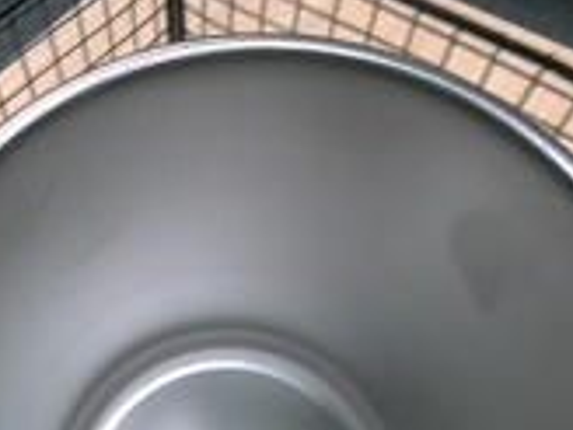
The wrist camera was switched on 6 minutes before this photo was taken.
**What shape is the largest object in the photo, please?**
Round

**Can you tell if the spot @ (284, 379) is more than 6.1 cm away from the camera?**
Yep.

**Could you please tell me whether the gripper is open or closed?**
Can't tell; no gripper visible

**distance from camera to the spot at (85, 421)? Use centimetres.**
Roughly 10.5 cm from the viewpoint.

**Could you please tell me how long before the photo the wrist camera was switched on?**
The wrist camera was switched on 6 minutes before the photo.

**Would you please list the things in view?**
A grey metal object with a shiny rim and a raised inner ring, a dark wire grid, and a tan surface behind the grid.

